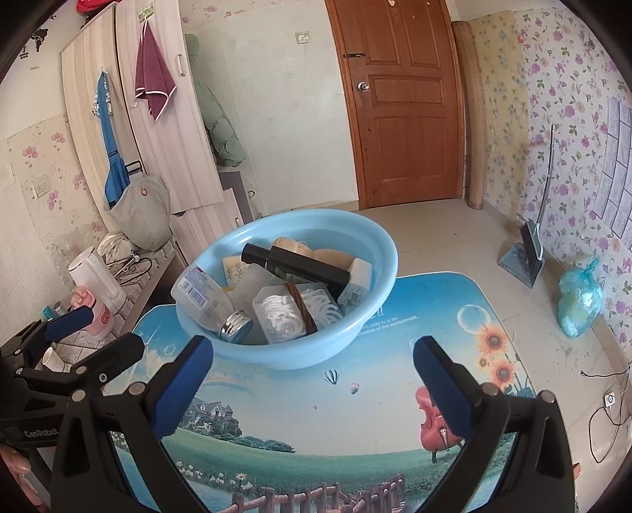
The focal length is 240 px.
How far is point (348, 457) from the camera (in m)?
0.163
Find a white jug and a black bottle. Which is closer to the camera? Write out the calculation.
White jug: pixel (106, 285), depth ≈ 52.3 cm
Black bottle: pixel (295, 268), depth ≈ 24.0 cm
Depths: 24.0 < 52.3
Answer: black bottle
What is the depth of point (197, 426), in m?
0.201
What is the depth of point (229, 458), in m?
0.170
